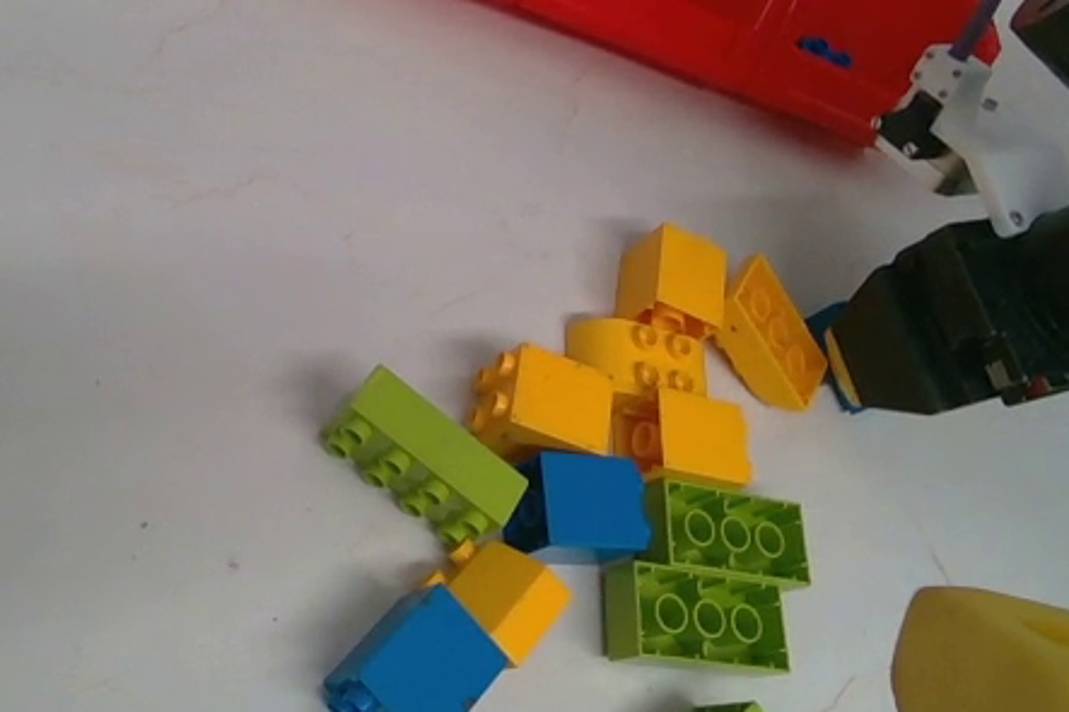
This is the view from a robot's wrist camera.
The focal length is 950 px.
Which way in the image should the blue brick at column 428, row 662 be dragged so it ends up nearer the lime green lego at column 669, row 614, left or right?

right

Counting items across the picture from one side, which side, left or right, should you count from for the lime green lego at column 669, row 614 to be counted after the blue brick at column 428, row 662?

left

